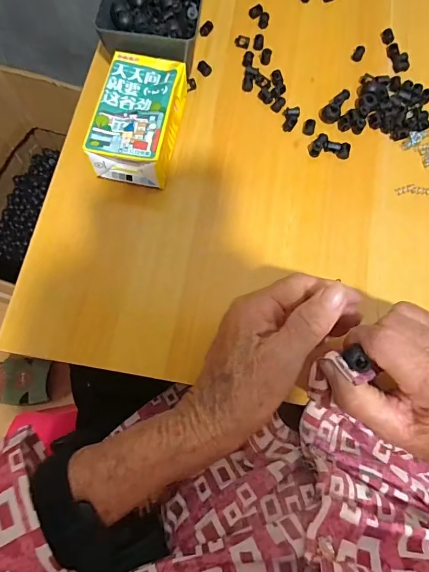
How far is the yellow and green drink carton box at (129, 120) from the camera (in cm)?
34.0
